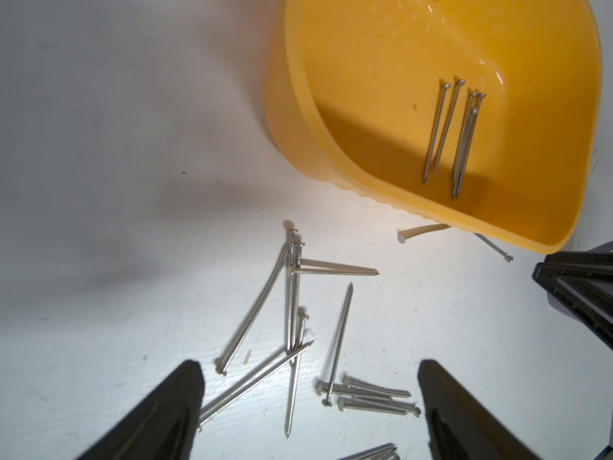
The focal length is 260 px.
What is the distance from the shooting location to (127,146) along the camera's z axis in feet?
0.390

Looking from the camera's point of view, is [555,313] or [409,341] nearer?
[409,341]

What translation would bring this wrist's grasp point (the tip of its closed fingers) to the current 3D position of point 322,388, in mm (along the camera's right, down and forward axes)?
(8, 49, 75)

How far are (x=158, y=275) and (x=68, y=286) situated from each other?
33mm

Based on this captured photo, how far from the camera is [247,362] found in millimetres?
151

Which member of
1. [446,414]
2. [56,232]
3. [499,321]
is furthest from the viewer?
[499,321]

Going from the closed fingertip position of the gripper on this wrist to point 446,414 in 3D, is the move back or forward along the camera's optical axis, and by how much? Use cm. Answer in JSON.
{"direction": "back", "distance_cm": 2.0}

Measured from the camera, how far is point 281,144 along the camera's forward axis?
138mm

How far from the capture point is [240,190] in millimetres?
142

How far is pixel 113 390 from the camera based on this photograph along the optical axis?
4.88 inches

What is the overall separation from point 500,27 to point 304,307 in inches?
9.71

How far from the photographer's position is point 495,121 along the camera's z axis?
0.231m

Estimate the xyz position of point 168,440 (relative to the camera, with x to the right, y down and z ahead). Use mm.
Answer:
(-42, 61, 81)

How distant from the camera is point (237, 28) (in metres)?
0.135

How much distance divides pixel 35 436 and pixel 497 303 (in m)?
0.350

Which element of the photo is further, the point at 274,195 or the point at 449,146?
the point at 449,146

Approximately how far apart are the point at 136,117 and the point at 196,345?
4.30 inches

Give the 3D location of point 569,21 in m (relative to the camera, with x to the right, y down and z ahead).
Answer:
(0.186, -0.138, 0.175)

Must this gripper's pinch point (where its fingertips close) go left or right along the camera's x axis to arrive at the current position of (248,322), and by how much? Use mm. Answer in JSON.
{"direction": "left", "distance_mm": 35}

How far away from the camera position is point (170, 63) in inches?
4.86

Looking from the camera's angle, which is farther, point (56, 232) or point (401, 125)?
point (401, 125)

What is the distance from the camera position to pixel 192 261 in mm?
134

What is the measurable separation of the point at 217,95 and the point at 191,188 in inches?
1.84

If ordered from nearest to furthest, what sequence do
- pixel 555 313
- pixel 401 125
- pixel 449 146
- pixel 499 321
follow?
1. pixel 401 125
2. pixel 449 146
3. pixel 499 321
4. pixel 555 313

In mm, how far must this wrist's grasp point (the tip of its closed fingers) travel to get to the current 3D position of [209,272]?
74

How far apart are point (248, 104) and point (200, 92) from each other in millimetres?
24

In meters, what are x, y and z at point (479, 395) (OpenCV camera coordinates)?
(0.179, 0.160, 0.263)
